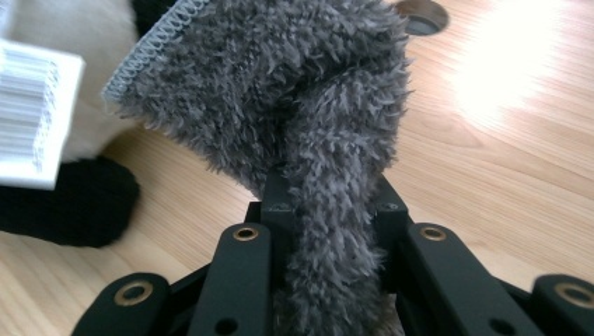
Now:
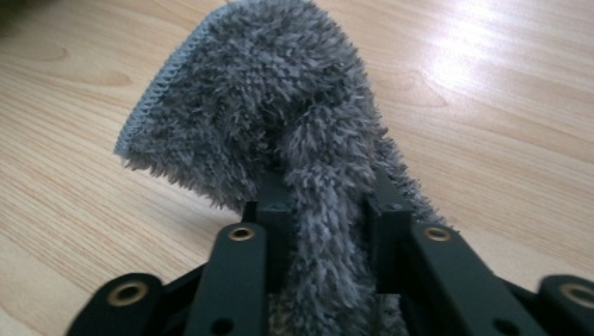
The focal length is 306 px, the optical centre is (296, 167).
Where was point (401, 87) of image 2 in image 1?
[442, 128]
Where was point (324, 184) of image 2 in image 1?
moved
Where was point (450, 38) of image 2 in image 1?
[488, 86]
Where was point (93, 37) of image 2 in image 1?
hidden
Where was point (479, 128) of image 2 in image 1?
[508, 167]
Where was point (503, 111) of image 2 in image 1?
[531, 154]
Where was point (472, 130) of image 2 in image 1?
[502, 169]
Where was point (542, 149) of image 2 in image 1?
[563, 189]
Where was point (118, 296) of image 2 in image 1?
on the gripper
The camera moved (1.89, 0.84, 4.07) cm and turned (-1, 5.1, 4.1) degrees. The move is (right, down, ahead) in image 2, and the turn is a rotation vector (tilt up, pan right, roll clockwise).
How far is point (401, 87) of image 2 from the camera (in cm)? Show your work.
Match in image 1: (442, 128)
Lens distortion: small
With the camera's turn undone = (442, 128) rotated by (1, -5.1, -4.1) degrees = (407, 115)
Shift in y = 115 − 87 = 28 px
Pixels from centre = 115 − 167 = -52 px
Depth = (focal length × move down − pixels from centre × move ahead) ÷ shift = (306 × 0.84 − (-52) × 4.07) ÷ 28 = (257.04 − (-211.64)) ÷ 28 = 468.68 ÷ 28 = 16.7 cm
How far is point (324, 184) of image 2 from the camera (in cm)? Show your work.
Match in image 1: it moved, so can't triangulate
Estimated depth ≈ 8.0 cm
